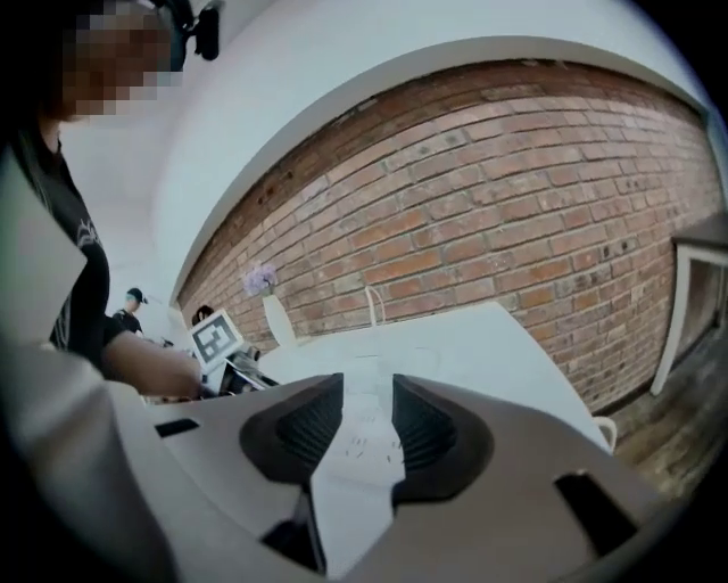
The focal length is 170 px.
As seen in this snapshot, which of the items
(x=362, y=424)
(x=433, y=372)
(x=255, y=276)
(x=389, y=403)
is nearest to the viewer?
(x=362, y=424)

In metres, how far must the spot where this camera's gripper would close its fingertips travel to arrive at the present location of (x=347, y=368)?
0.274

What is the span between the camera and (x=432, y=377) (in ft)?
0.782

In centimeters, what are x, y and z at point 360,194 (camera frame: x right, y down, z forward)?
(-1.8, -29.6, 48.3)

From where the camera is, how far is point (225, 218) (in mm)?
764

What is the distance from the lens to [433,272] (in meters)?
0.460

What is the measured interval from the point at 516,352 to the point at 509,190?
0.406 metres

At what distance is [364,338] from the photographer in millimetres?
493

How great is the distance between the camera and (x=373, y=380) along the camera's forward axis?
0.282m

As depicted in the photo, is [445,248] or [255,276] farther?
[255,276]

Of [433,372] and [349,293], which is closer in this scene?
[433,372]

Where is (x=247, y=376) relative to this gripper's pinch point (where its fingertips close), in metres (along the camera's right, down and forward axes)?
(-0.142, 0.054, 0.072)

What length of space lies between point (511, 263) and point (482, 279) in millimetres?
90

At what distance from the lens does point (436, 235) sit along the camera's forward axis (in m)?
0.434

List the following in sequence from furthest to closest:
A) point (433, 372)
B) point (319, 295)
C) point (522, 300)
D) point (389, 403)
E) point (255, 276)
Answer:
point (319, 295), point (255, 276), point (522, 300), point (433, 372), point (389, 403)

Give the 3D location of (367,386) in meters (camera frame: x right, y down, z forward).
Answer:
(0.003, 0.161, 0.270)

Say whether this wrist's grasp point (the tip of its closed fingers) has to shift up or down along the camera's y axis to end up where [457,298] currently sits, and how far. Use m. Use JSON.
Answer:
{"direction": "up", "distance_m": 0.032}

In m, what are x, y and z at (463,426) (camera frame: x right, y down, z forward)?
(0.037, 0.051, 0.050)

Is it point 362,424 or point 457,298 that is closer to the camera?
point 362,424

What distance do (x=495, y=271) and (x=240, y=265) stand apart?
108.5 centimetres

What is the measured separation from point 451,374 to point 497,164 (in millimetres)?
519

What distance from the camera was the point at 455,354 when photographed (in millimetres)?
270

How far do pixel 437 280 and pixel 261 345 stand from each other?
96.5cm

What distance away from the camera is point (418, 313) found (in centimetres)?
50.3

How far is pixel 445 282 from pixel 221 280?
4.071 ft

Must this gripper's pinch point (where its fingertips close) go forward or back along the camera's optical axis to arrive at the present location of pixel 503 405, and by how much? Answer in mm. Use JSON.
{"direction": "back", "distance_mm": 53}

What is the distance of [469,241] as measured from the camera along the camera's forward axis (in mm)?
407
